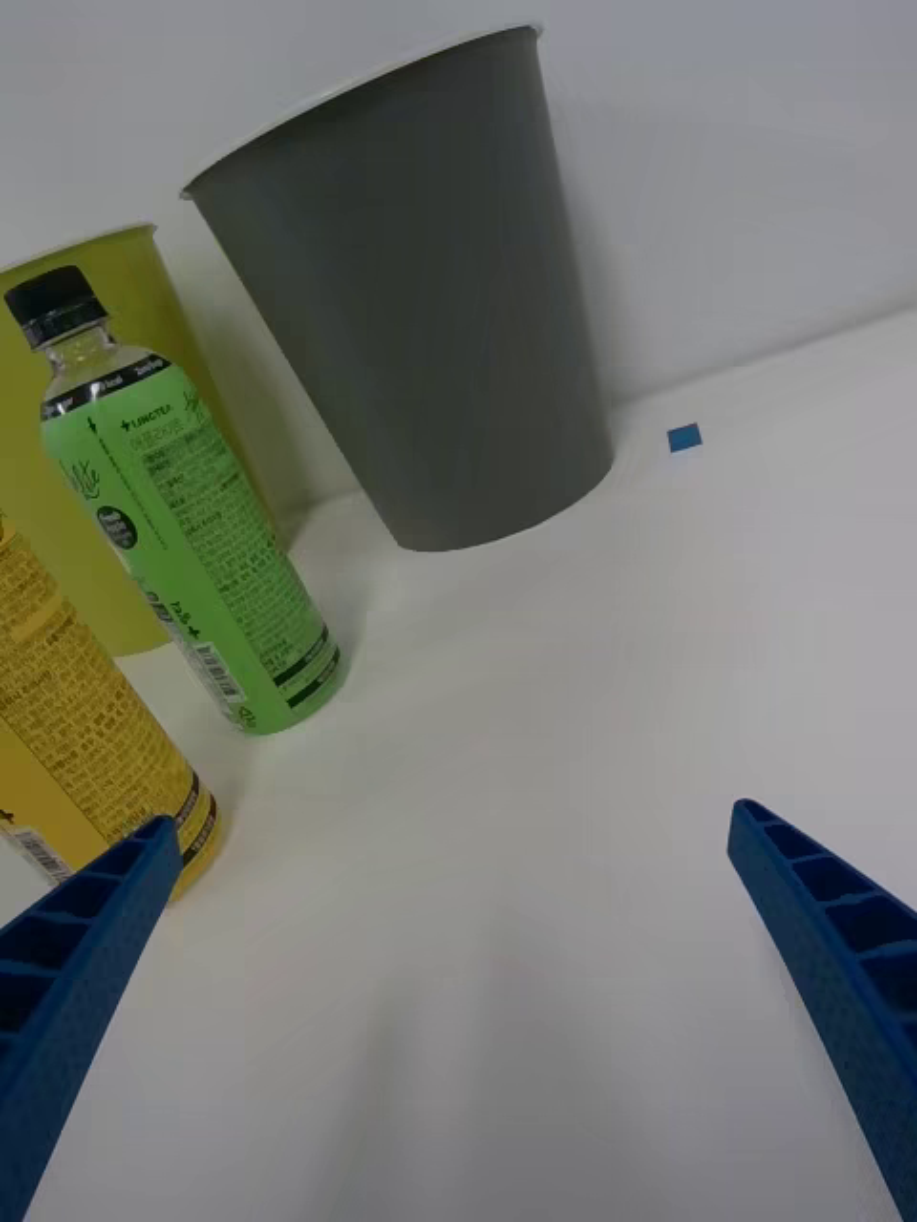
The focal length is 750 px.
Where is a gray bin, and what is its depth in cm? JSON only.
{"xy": [432, 306], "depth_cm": 37.0}
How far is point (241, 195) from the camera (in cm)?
35.0
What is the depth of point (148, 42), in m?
0.47
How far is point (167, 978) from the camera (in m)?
0.25
